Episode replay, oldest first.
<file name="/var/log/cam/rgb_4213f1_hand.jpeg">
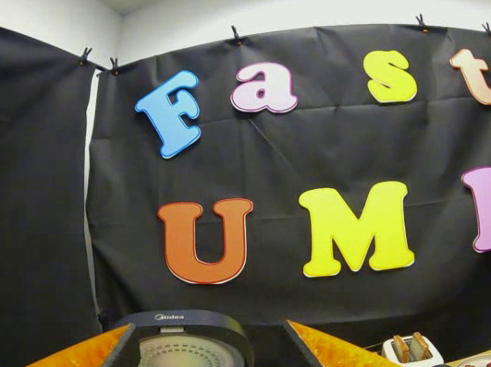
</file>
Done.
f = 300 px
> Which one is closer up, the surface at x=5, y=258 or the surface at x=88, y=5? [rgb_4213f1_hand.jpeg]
The surface at x=5, y=258.
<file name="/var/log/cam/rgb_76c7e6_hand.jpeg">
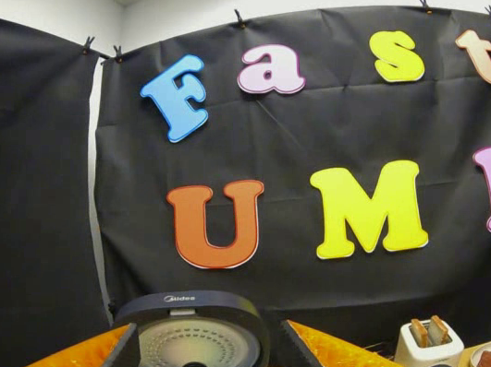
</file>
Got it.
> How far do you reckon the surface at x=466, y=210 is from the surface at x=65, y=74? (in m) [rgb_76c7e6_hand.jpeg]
~1.42 metres.
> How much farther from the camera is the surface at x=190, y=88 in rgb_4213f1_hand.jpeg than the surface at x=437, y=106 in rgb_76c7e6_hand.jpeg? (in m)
0.29 metres.
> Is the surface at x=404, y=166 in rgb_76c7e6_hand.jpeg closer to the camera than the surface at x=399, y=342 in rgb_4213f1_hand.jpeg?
Nope.
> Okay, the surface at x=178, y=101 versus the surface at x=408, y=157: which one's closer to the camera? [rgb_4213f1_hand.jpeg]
The surface at x=408, y=157.
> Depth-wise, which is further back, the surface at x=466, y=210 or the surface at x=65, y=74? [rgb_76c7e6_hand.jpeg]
The surface at x=65, y=74.
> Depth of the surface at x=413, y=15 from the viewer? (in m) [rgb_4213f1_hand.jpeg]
~0.97 metres.
